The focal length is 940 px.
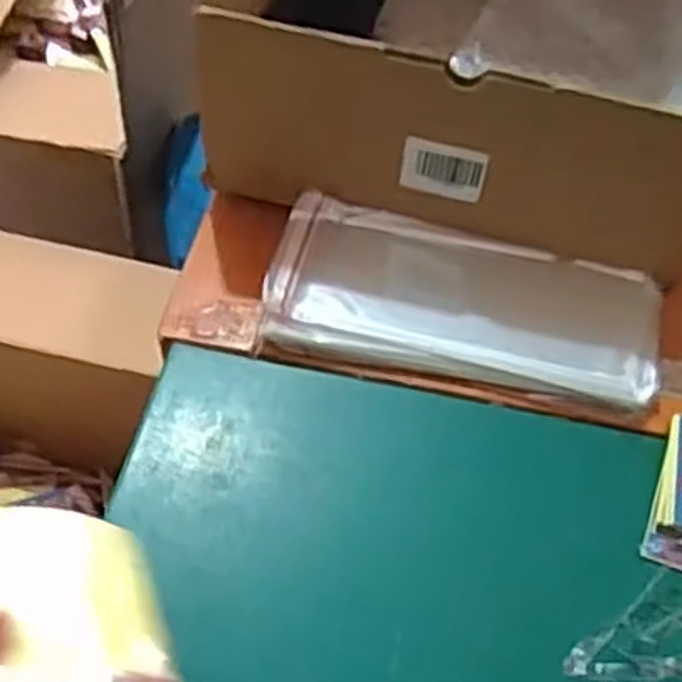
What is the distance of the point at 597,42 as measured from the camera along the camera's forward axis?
60.7 cm

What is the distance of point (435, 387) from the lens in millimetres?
454

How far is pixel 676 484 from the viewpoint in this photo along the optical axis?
1.348 ft

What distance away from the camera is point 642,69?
1.937 ft

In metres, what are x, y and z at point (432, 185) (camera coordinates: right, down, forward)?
(0.045, -0.074, 0.478)

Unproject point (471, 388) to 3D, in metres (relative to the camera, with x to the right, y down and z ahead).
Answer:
(0.063, 0.025, 0.452)

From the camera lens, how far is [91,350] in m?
0.890

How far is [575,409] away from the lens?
0.445 m

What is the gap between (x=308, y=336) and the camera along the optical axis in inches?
17.89

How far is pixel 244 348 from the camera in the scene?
0.465 m

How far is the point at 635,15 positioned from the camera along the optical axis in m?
0.613
